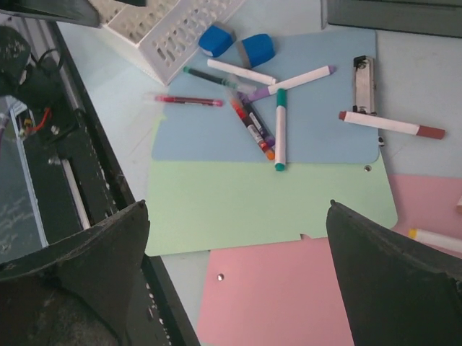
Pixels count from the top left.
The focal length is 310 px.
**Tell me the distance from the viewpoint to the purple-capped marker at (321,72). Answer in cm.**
That's 42.5 cm.

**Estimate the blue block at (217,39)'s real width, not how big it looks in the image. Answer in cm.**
I'd say 5.6 cm.

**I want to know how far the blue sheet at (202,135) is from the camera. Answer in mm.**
I'd estimate 449 mm.

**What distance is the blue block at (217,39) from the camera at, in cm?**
Roughly 48.7 cm.

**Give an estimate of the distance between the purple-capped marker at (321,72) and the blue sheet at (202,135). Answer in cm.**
They're about 18.7 cm apart.

